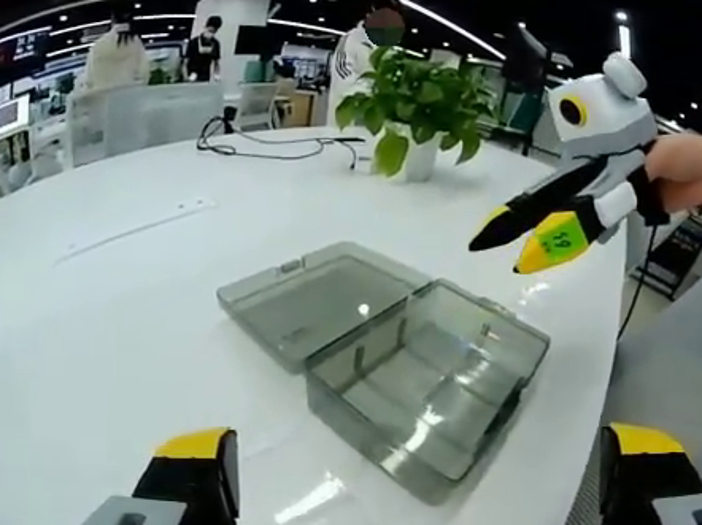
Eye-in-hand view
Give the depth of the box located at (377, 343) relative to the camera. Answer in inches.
around 9.9 inches

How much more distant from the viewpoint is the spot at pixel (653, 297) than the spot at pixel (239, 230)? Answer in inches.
around 57.3 inches

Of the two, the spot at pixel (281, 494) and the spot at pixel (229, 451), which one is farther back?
the spot at pixel (281, 494)

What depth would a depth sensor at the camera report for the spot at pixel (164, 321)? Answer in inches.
around 10.7 inches

